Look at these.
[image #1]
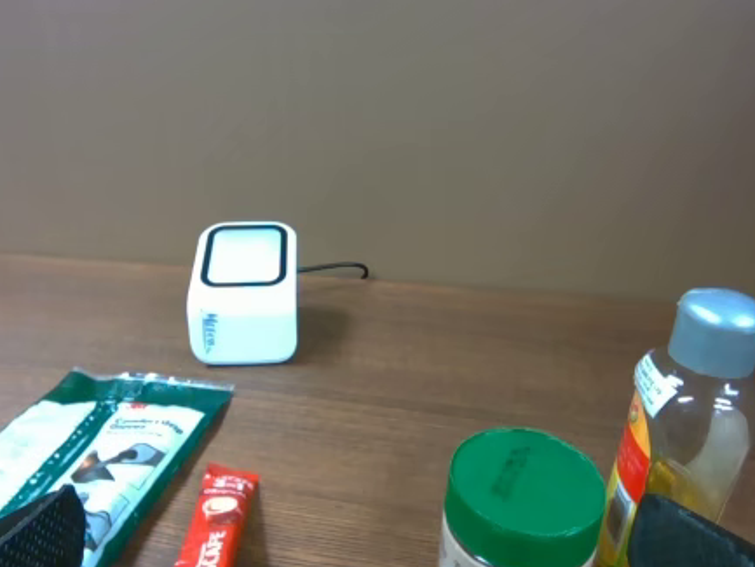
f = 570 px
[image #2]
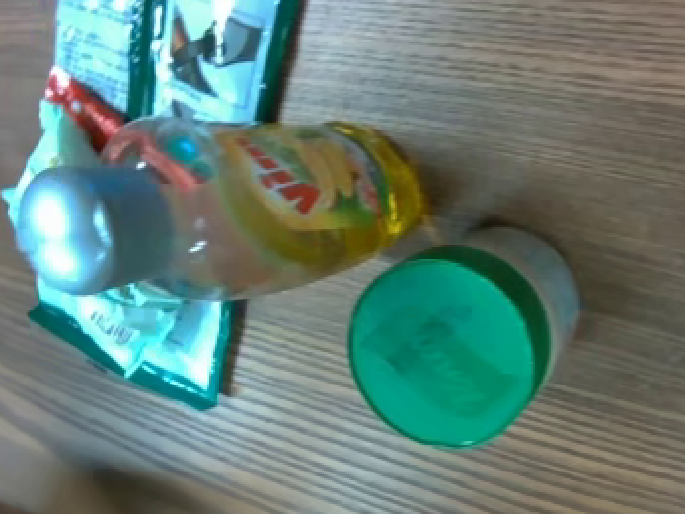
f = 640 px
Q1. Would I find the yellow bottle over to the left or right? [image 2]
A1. left

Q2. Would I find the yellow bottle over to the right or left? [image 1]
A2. right

